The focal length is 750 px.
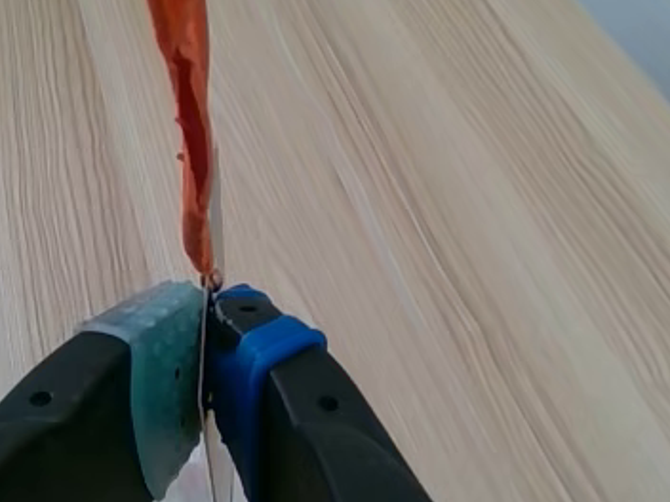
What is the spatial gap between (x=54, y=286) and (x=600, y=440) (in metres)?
0.335

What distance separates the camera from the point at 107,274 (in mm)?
463

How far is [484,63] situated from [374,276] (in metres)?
0.225

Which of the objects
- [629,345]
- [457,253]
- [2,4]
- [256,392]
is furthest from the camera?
[2,4]

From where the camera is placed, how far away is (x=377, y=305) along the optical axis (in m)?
0.460

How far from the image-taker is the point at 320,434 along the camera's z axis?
8.2cm

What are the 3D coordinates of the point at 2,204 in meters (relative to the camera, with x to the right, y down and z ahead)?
(-0.226, -0.032, 0.493)

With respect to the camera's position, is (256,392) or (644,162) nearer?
(256,392)

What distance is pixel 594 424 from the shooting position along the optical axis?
1.375 ft

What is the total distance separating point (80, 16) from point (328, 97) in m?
0.226

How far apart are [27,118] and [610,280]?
421 millimetres

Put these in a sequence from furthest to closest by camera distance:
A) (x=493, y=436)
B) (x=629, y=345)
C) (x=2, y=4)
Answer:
(x=2, y=4) > (x=629, y=345) > (x=493, y=436)

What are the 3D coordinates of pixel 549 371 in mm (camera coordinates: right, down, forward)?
(123, 71, 438)

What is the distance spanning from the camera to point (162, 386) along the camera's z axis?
10.7 cm

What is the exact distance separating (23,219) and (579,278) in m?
0.363

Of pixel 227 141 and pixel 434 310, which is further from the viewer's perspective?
pixel 227 141

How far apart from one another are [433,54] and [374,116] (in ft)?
0.286

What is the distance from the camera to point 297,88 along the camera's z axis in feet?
1.878

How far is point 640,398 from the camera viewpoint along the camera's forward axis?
431 mm

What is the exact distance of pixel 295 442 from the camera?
3.37 inches

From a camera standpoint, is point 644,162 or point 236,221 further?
point 644,162

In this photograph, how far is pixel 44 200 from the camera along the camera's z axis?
496 millimetres

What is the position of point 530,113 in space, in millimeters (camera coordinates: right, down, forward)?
(142, -101, 567)
